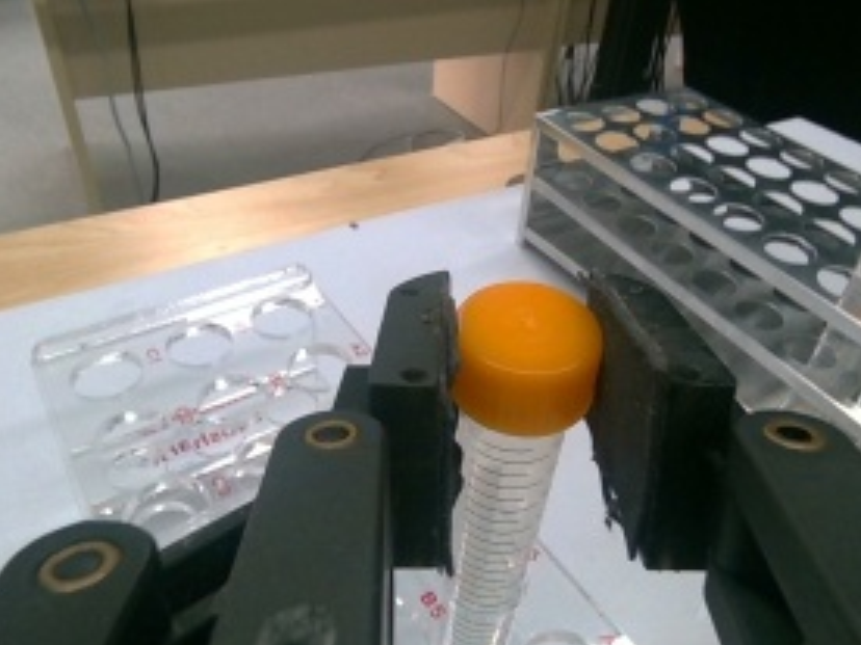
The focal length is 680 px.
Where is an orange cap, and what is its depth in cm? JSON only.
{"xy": [528, 331], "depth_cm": 9.1}
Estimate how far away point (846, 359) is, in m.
0.225
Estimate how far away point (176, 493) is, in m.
0.148
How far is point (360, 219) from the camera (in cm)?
41.0
